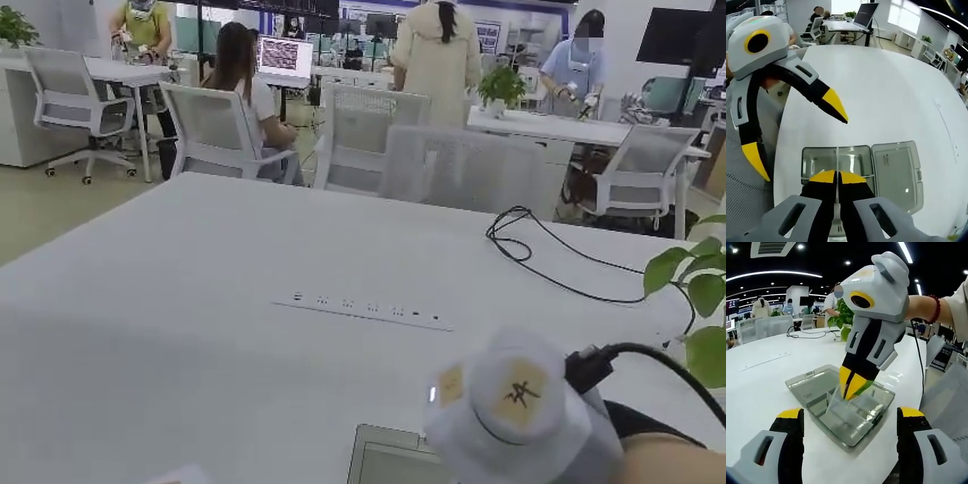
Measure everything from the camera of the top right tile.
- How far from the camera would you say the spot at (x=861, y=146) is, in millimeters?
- 177mm
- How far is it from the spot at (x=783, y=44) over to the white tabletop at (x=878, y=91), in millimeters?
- 297mm
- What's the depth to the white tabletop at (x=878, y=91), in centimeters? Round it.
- 33cm
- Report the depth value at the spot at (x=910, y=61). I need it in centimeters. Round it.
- 55cm
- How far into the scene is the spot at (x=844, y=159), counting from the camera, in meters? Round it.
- 0.20m
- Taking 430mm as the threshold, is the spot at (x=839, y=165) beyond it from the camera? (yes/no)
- no
